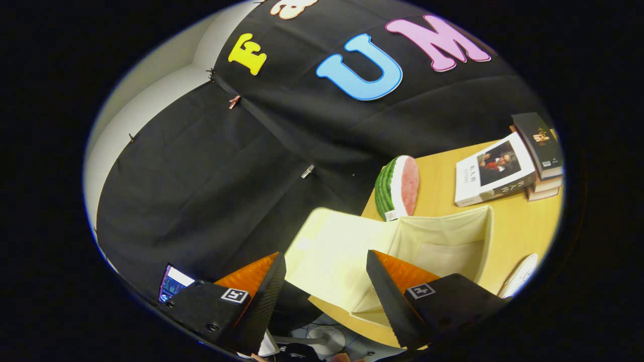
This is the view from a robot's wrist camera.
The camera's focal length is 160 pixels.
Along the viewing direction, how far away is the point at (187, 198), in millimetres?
Approx. 611 millimetres.

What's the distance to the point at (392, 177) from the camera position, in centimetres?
Approx. 48.0 centimetres.

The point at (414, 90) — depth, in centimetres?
Approx. 45.9 centimetres.

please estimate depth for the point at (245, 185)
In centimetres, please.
Approx. 78.1 centimetres.

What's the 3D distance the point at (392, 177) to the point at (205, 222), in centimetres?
Approx. 84.6 centimetres.

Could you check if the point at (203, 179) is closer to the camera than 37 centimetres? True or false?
False.

